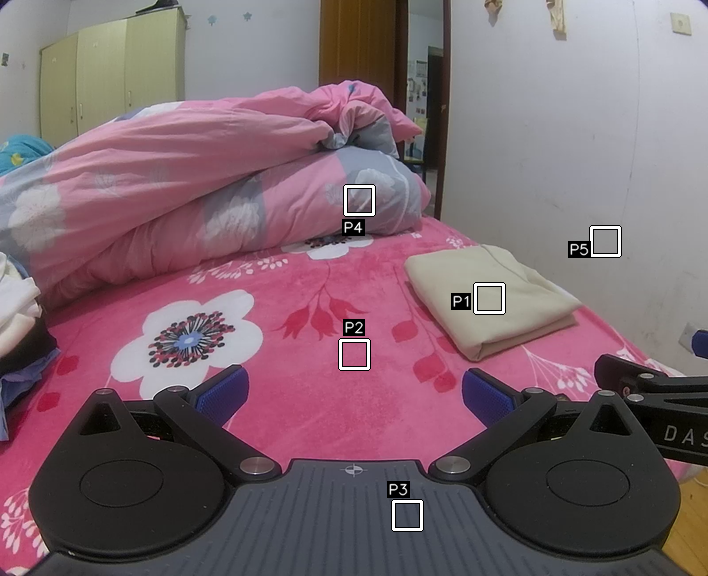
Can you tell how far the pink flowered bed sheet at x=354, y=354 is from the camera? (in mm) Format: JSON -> {"answer_mm": 438}
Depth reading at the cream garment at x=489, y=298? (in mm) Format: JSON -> {"answer_mm": 473}
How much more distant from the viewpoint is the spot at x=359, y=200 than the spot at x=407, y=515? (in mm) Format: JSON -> {"answer_mm": 688}
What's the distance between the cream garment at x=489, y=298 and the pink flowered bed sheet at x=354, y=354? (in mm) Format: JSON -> {"answer_mm": 221}
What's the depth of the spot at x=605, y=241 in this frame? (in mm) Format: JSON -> {"answer_mm": 1011}
